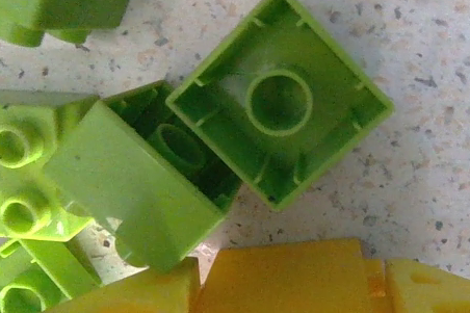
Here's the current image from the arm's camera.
Prompt: would the green lego at pixel <280, 102> be more than 56 millimetres across
Response: No

Prompt: How much distance separates the camera from the green lego at pixel <280, 102>? Roughly is fine.
Response: 92 millimetres

